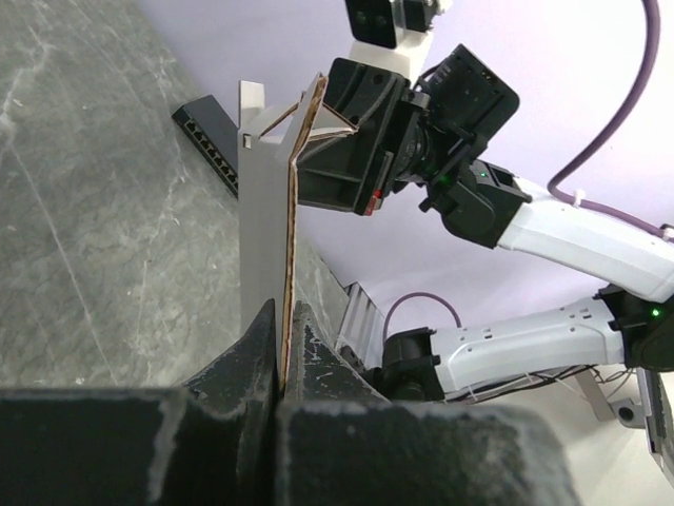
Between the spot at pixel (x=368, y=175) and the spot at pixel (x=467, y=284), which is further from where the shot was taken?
The spot at pixel (x=467, y=284)
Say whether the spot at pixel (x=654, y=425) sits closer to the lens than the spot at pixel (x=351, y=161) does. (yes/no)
No
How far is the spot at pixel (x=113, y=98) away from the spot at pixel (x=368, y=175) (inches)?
14.4 inches
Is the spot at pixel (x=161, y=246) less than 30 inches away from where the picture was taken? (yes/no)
Yes
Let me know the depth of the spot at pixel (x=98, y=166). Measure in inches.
17.7 inches
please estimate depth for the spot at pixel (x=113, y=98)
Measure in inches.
20.5 inches
